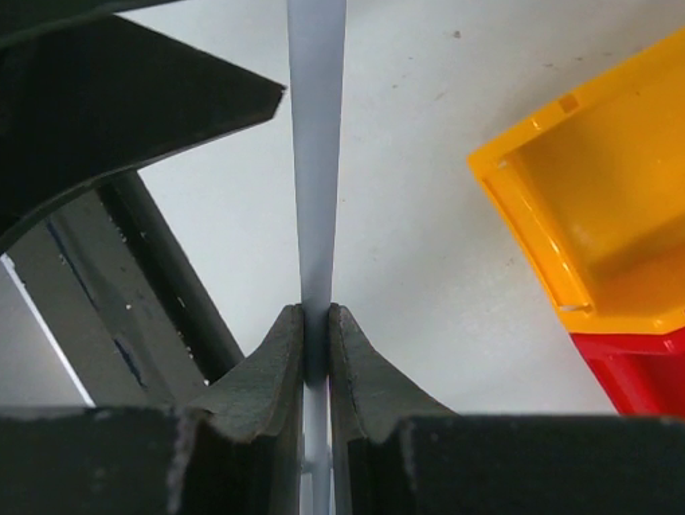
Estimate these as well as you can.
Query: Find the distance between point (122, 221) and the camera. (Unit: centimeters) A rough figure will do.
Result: around 42cm
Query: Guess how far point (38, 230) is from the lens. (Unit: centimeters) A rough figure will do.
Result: around 44cm
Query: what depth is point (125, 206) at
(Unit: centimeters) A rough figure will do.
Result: around 42cm
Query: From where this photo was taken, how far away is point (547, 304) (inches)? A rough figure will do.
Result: around 13in
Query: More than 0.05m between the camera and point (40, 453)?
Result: no
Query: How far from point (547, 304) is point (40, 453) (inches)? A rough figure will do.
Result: around 14in
